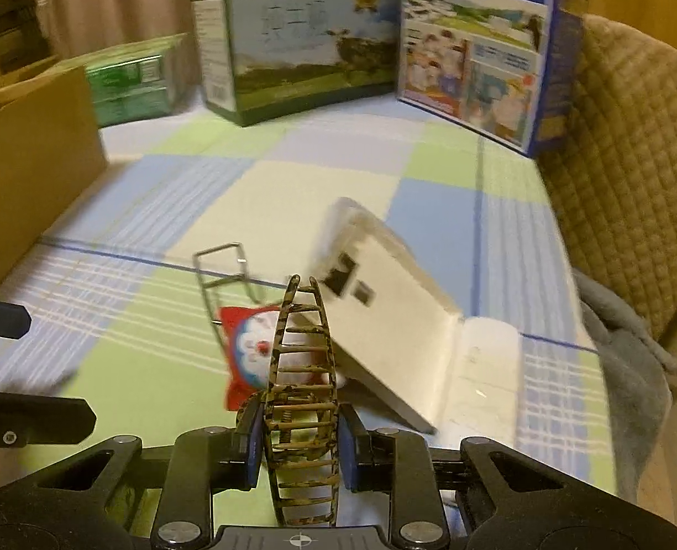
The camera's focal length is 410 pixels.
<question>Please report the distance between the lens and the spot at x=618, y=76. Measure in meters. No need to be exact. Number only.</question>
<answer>0.43</answer>
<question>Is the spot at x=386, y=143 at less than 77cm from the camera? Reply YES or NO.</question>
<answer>YES</answer>
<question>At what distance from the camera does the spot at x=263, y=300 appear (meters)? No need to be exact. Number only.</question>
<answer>0.26</answer>
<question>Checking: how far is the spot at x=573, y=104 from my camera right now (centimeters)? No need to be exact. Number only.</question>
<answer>47</answer>
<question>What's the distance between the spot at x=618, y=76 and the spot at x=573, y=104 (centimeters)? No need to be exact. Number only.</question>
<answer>9</answer>
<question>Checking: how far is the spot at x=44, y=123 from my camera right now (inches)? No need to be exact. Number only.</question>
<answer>12</answer>
